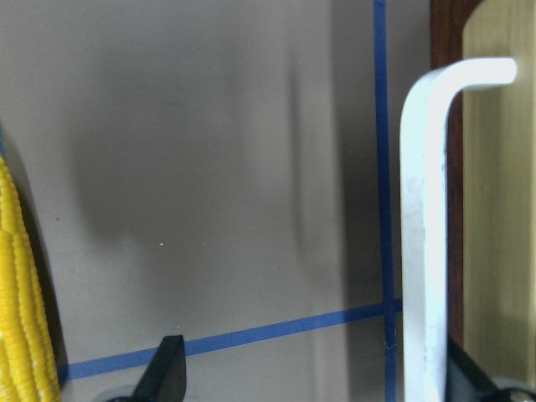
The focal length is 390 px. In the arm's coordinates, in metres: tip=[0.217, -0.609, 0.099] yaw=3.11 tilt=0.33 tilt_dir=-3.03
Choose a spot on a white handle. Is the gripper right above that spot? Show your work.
White handle: at (422, 251)
Going straight down, the gripper lands at: (241, 280)
Error right in the picture ≈ 0.025 m
Error up in the picture ≈ 0.043 m
Picture right, in the arm's axes = (cos(yaw), sin(yaw)) = (cos(3.11), sin(3.11)) = (-1.000, 0.032)
Picture up, in the arm's axes = (-sin(yaw), cos(yaw)) = (-0.032, -1.000)
Move = error right * picture right + error up * picture up = 0.025 * (-1.000, 0.032) + 0.043 * (-0.032, -1.000) = (-0.026, -0.042) m
New position = tip + move = (0.217, -0.609) + (-0.026, -0.042) = (0.191, -0.651) m
Distance to move = sqrt((-0.026)^2 + (-0.042)^2) = 0.049 m
Lined up (within 0.02 m)? 0.049 >= 0.02, so no
